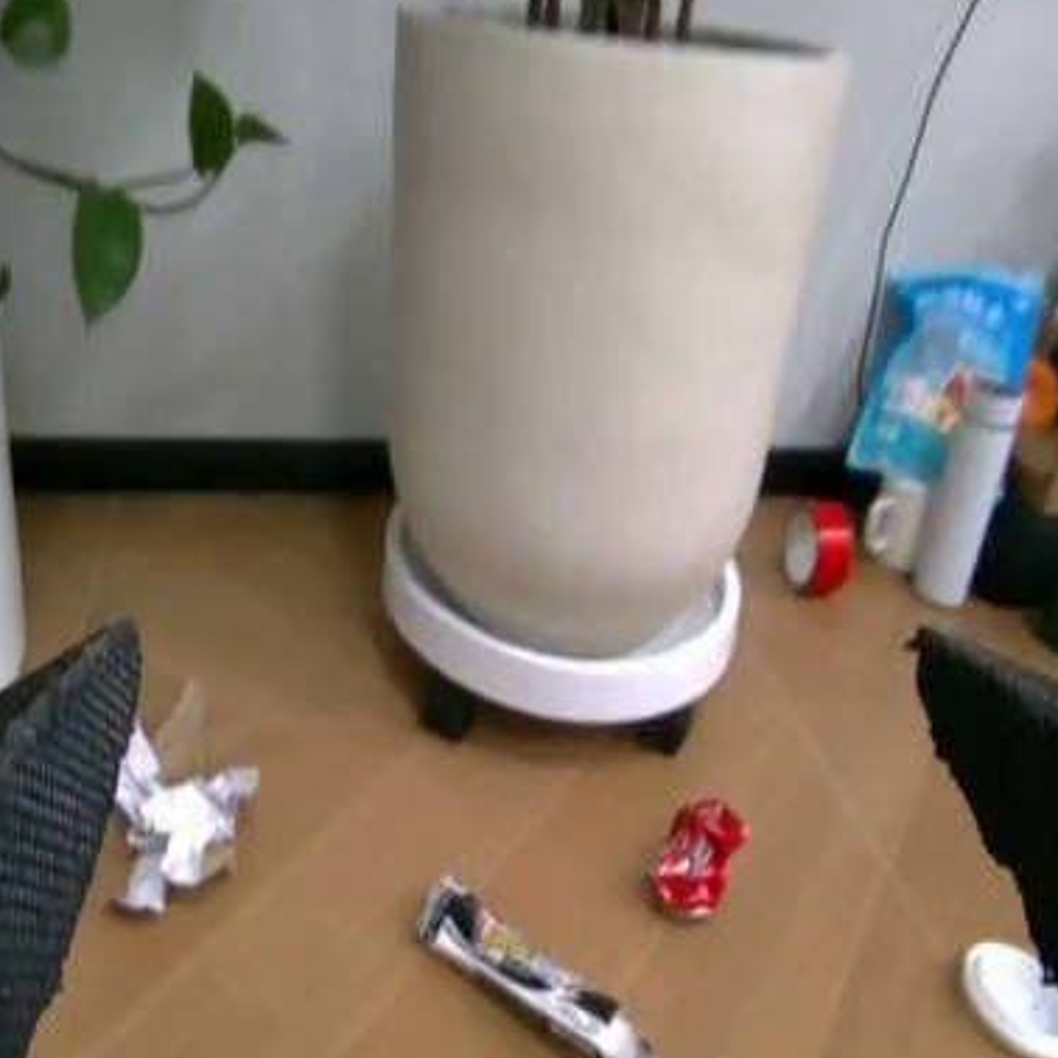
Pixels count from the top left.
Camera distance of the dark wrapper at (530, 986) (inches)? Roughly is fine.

27 inches

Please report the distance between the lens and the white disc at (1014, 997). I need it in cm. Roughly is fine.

74 centimeters

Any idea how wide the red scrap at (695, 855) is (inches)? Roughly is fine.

2 inches

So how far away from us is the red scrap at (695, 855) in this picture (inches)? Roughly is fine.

31 inches

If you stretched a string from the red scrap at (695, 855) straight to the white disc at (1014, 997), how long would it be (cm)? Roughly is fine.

27 centimeters

